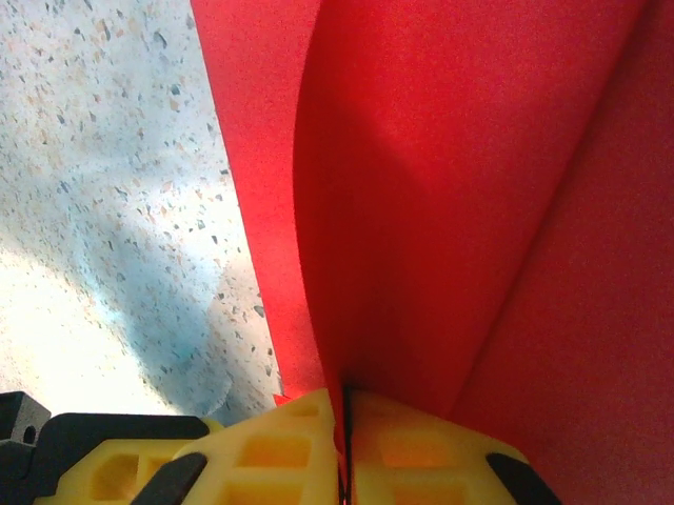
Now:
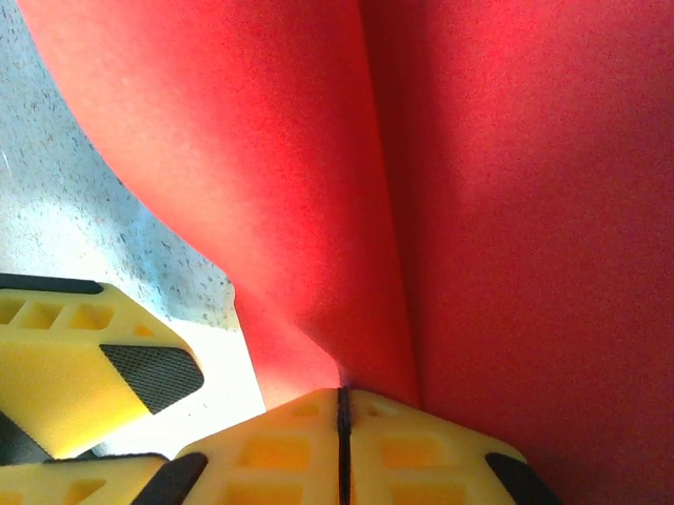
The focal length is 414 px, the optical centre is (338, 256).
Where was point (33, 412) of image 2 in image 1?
out of view
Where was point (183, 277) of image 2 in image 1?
[142, 227]
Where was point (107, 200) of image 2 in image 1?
[45, 144]
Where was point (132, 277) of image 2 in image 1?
[75, 232]
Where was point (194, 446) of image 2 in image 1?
on the gripper
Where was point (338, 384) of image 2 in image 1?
moved
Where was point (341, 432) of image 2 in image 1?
on the gripper
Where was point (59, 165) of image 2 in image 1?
out of view
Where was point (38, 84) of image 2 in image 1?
out of view
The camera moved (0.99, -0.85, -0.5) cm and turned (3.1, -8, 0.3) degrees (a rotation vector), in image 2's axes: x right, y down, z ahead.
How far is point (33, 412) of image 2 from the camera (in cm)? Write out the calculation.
In image 1: out of view, so can't triangulate
Estimated depth ≈ 11.2 cm
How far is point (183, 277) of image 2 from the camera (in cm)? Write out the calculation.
In image 1: (142, 227)
Lens distortion: small
Corrected for the turn = (142, 227) rotated by (-3.1, 8, -0.3) degrees = (209, 251)
Disparity in x = 209 - 183 = 26 px
Pixels from centre = 209 - 338 = -129 px
Depth = (focal length · move right - pixels from centre · move ahead) / disparity = (414 · 0.99 - (-129) · (-0.5)) / 26 = (409.86 - 64.5) / 26 = 345.36 / 26 = 13.3 cm
